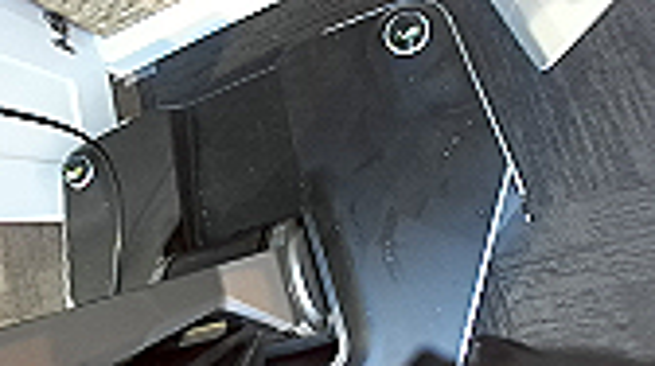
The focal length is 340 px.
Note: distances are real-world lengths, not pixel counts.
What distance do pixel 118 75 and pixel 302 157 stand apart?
67.3cm

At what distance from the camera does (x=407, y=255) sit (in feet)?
1.26

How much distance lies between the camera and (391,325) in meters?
0.38

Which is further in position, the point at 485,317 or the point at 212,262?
the point at 485,317

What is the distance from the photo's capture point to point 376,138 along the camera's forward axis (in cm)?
41.7

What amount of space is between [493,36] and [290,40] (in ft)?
1.35

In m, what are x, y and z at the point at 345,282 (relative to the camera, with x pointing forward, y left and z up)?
(0.396, -0.031, -0.112)

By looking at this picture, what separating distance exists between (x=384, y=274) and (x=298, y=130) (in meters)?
0.21

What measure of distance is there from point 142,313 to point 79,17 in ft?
2.52

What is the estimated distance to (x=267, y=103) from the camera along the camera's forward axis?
52.1 centimetres

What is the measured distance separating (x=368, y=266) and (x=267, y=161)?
0.21 m

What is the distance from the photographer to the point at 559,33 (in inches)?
18.42

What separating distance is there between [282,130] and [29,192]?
44.9 cm

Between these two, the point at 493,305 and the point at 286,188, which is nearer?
the point at 286,188

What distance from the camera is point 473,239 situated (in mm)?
366

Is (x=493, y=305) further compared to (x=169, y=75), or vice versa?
(x=169, y=75)

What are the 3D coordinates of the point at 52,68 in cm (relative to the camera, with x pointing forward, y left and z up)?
(67.1, 52.7, 23.4)

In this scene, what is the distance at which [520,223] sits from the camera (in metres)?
0.60

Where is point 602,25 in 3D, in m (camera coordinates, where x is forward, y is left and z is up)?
(0.593, -0.499, 0.283)

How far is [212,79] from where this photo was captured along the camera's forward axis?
799mm

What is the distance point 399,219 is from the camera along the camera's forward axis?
0.39 metres

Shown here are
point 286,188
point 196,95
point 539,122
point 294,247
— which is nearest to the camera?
point 294,247

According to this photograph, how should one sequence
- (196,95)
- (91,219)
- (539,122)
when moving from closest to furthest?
1. (91,219)
2. (539,122)
3. (196,95)
